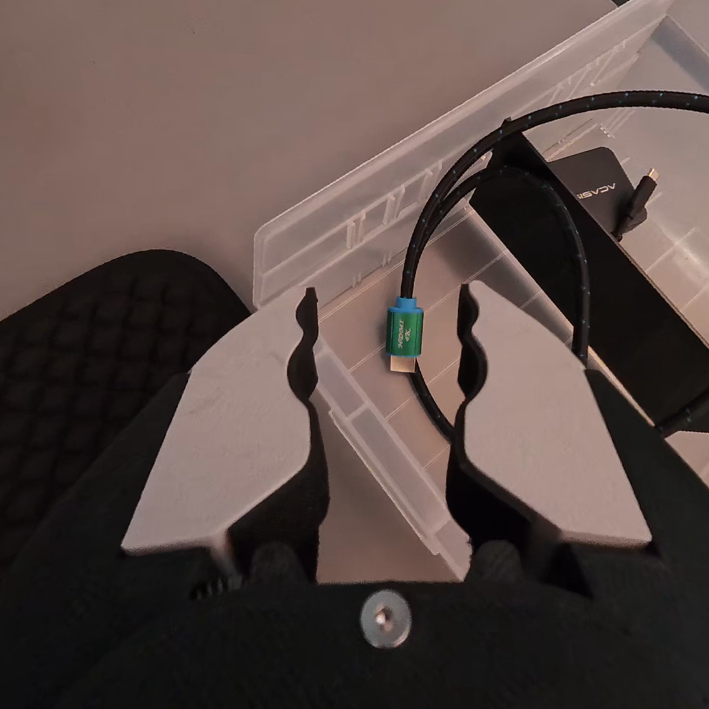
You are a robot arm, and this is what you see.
When you look at this picture and think about how far things are from the camera, which would you say is nearer, point (670, 403) or point (260, 163)?
Answer:
point (670, 403)
Give me the depth of point (272, 388). Answer in cm.
Answer:
9.1 centimetres
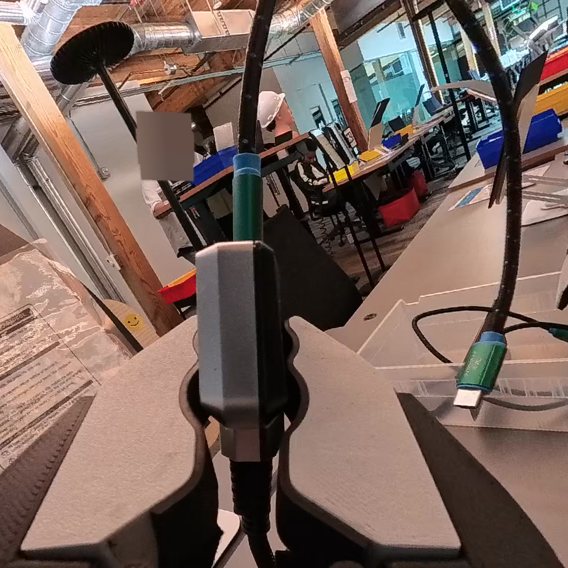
When you look at this picture and think about how far things are from the camera, which would you say is nearer, point (368, 443) or point (4, 73)?
Answer:
point (368, 443)
Give me the depth of point (160, 473). Answer in cm.
Answer:
6.8 centimetres
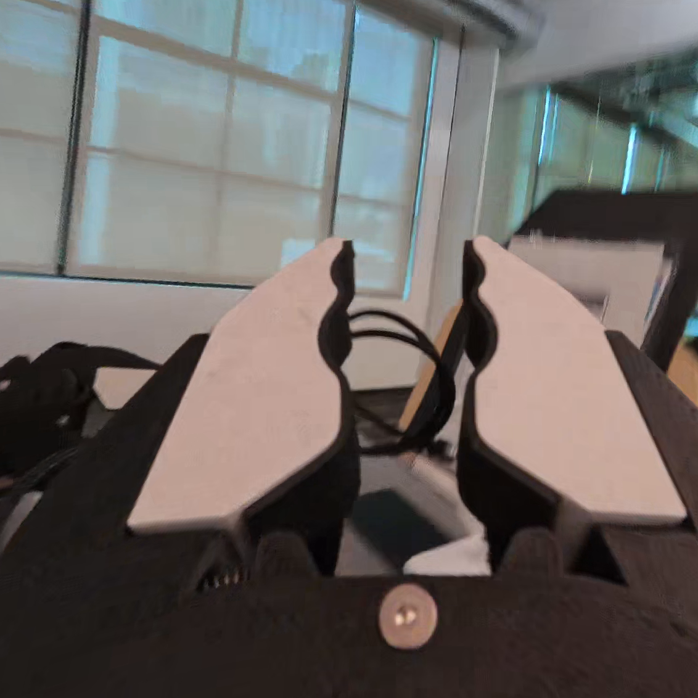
When you look at this picture and think about how far things are from the camera, which would you say is nearer, point (348, 549) or point (202, 63)?
Answer:
point (348, 549)
Give me the depth of point (562, 582). Answer in cm.
Answer:
5.5 centimetres
